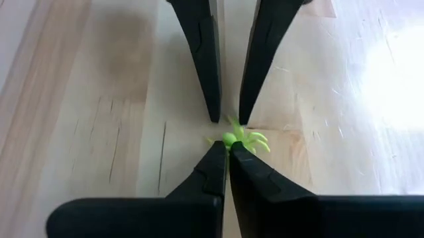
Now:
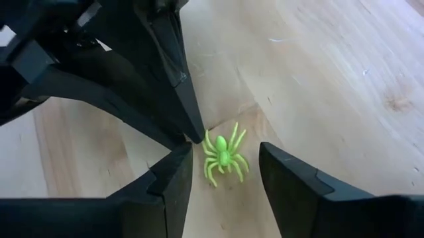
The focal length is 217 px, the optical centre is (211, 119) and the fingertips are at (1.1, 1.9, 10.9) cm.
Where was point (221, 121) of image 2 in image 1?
[264, 127]
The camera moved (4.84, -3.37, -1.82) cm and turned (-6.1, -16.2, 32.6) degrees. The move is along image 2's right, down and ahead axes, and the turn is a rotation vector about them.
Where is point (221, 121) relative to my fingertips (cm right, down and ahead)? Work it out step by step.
Match in image 1: (264, 127)
Lens distortion: small
With the camera's turn undone = (264, 127) rotated by (6.1, 16.2, -32.6) degrees = (322, 52)
Shift in x = 322 - 221 = 101 px
Pixels from centre = 322 - 211 = 111 px
Depth = (focal length * move right - pixels from centre * move ahead) / shift = (217 * 4.84 - 111 * (-1.82)) / 101 = (1050.28 - (-202.02)) / 101 = 1252.3 / 101 = 12.4 cm
Right of the camera = (x - centre x) * depth / focal length = (221 - 211) * 12.4 / 217 = 0.6 cm
Down from the camera = (y - centre y) * depth / focal length = (121 - 119) * 12.4 / 217 = 0.1 cm
From the fingertips = (right, down, depth) - fingertips = (0.6, 0.1, 12.4) - (1.1, 1.9, 10.9) = (-0.5, -1.8, 1.5) cm
Would closing now pinch that exact spot? no
